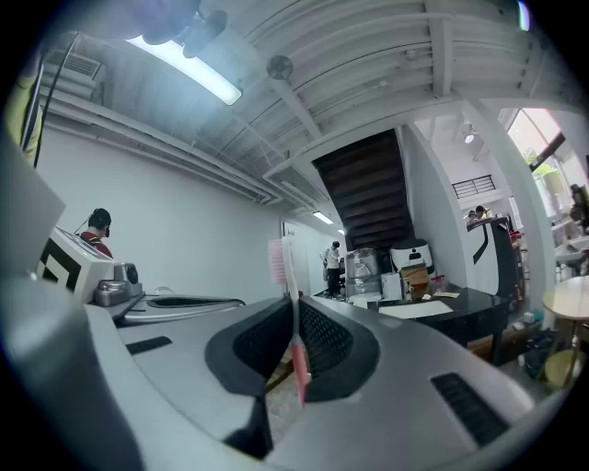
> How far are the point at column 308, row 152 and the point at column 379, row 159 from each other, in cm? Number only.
109.0
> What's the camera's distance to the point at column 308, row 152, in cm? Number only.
176.4
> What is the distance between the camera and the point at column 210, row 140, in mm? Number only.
1574
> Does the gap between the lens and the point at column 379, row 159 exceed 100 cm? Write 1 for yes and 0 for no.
1
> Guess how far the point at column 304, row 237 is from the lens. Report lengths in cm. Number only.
379.9
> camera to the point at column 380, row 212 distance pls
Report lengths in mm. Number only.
2514
